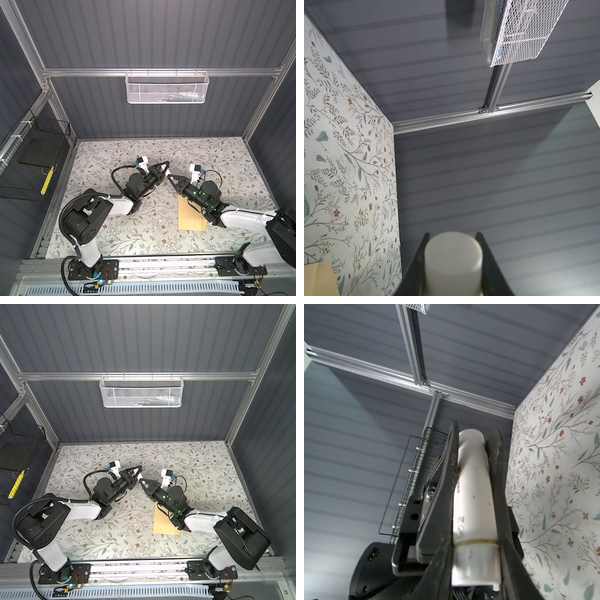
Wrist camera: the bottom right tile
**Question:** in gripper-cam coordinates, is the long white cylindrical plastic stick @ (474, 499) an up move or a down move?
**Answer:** Up.

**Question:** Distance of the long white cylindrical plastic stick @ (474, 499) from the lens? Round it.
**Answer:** 9 centimeters.

